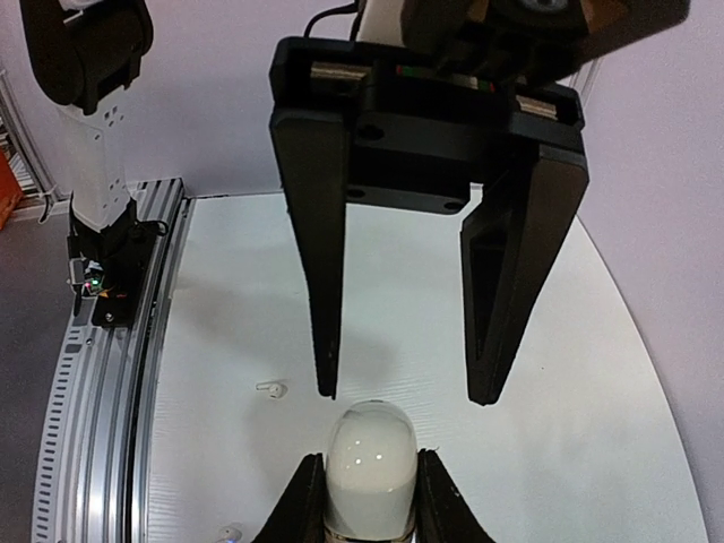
Is the separation between pixel (244,16) and the camera under 75 cm? Reply YES or NO.

YES

Is the separation between pixel (470,386) and the camera under 5 cm? Reply YES or NO.

NO

Is the separation between the white case at (368,448) and the camera under 10 cm? Reply YES or NO.

YES

Is the separation between pixel (497,472) and the camera under 20 cm? Reply YES or NO.

NO

Is the separation between pixel (540,528) and the camera under 75 cm? Reply YES or NO.

YES

Is the separation between pixel (445,284) and the camera under 83 cm? Reply YES or NO.

YES

I want to know how far pixel (476,106) is from the camera. Give it in cm. Answer in a sentence.

Seen from the camera, pixel (476,106) lies at a depth of 9.7 cm.

